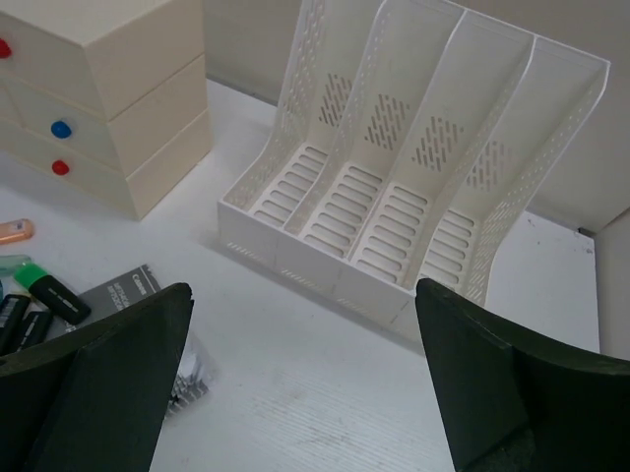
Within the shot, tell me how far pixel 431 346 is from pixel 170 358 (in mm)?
86

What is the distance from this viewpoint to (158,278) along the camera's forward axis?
47.2 centimetres

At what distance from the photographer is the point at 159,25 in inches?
15.39

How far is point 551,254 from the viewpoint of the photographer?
1.986ft

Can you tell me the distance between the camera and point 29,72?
0.382 metres

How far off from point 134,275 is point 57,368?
0.427 meters

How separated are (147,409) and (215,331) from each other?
0.348 metres

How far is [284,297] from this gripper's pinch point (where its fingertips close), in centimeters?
34.3

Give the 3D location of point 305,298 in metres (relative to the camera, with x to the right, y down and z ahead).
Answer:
(-0.014, 0.075, 0.489)

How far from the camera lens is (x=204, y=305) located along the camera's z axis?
1.516ft

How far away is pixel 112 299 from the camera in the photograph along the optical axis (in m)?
0.441

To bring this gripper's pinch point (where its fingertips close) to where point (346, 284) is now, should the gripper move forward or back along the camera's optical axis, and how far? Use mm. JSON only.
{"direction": "forward", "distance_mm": 298}

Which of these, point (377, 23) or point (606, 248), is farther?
point (606, 248)

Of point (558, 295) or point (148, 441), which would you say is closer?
point (148, 441)

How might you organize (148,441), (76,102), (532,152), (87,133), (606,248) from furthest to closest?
(606,248), (532,152), (87,133), (76,102), (148,441)

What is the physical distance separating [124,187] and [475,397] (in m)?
0.472

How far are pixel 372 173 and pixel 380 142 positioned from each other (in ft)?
0.197

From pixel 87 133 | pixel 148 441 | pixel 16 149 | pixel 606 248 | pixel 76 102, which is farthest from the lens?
pixel 606 248

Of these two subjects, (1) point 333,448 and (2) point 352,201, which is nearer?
(1) point 333,448

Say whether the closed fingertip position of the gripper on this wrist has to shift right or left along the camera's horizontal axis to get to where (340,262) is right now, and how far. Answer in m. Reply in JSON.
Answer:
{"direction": "right", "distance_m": 0.030}

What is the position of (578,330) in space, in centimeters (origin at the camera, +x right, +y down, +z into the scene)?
(35.9, 12.7, 52.9)

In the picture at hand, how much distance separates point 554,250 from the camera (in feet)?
2.004

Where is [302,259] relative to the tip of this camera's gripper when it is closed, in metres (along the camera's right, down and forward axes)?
(-0.011, 0.004, 0.304)

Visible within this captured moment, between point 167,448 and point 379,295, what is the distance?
0.263 meters

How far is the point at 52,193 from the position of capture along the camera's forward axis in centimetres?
51.9

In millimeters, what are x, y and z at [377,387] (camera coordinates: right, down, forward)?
(68, 169, 438)

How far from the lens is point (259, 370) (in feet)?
1.405
